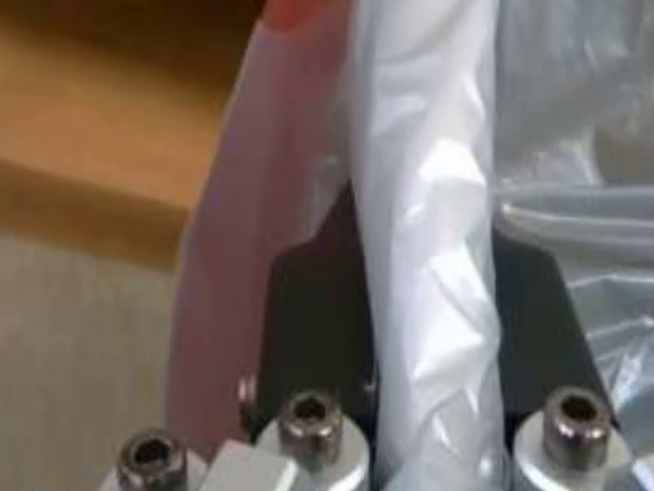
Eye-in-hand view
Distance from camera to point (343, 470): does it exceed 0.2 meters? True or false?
false
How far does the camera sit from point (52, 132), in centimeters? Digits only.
46.8
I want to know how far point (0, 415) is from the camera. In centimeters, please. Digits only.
44.9
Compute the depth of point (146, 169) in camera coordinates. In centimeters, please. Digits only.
48.5
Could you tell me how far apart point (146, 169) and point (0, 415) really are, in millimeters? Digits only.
135
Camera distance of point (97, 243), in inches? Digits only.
20.2
